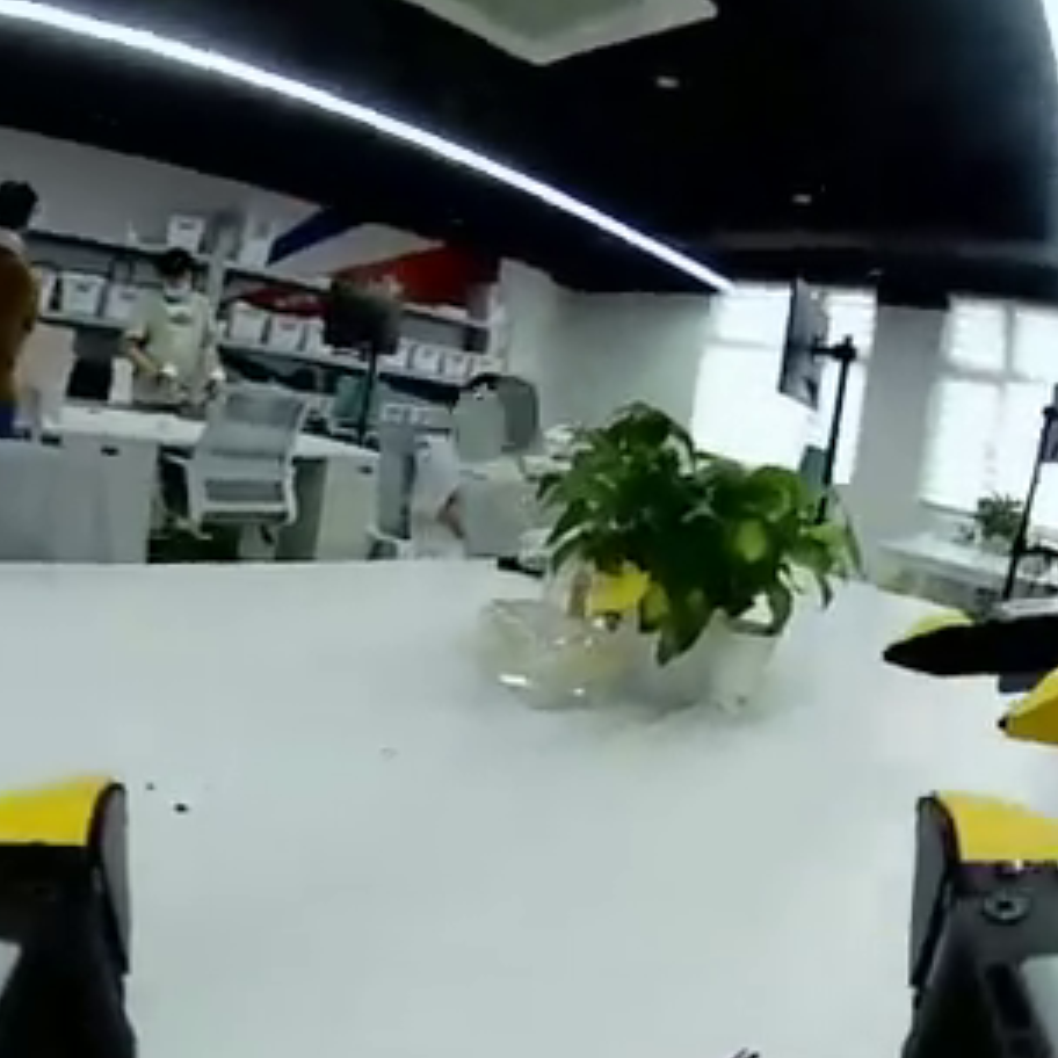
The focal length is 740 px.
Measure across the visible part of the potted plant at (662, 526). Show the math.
Actual span ≈ 31.0 cm
Edge pixels: (570, 465), (793, 614)
Span in the image = sqrt((793 - 570)^2 + (614 - 465)^2) = 268 px
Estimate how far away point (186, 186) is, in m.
4.726
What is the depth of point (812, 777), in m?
0.647
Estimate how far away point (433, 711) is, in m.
0.698
